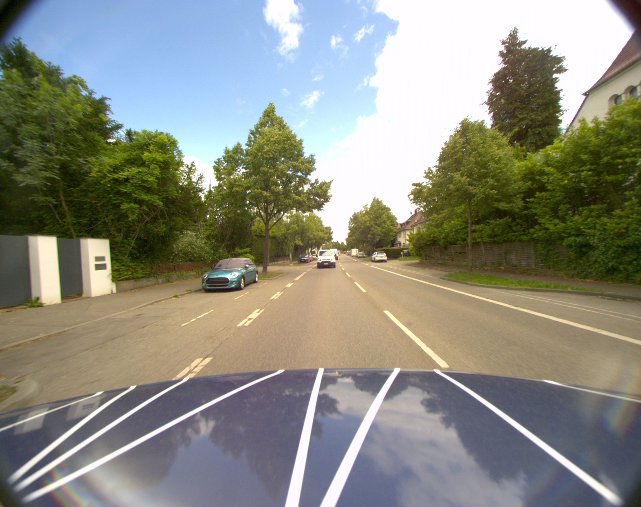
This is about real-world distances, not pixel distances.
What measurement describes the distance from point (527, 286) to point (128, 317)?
45.2 ft

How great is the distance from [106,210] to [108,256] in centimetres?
180

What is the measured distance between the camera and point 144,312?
7.01 m

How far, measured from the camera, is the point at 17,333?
5.02m

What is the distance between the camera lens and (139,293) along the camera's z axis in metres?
9.74

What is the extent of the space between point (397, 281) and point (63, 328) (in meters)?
12.4

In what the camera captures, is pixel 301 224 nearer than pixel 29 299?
No

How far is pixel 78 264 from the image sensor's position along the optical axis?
26.2ft

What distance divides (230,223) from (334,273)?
357 inches

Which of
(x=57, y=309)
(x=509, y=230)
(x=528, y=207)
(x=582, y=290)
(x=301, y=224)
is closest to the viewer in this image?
(x=57, y=309)

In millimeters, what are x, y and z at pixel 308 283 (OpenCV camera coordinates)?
(-755, 1550, 12645)

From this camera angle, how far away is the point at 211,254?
17143mm

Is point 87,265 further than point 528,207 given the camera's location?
No

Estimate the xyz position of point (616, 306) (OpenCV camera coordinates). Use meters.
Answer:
(8.41, 1.42, 6.42)

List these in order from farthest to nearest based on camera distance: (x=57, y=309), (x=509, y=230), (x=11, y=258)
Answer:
(x=509, y=230)
(x=57, y=309)
(x=11, y=258)

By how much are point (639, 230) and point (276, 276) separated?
52.6 ft

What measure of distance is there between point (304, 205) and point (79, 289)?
12.8 meters

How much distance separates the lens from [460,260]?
1790cm

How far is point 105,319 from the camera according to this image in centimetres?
619

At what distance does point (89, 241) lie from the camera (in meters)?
8.91

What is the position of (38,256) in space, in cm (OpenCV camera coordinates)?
(-845, 0, 672)

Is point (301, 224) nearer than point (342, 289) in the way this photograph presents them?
No

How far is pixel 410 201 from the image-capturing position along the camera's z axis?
73.8ft
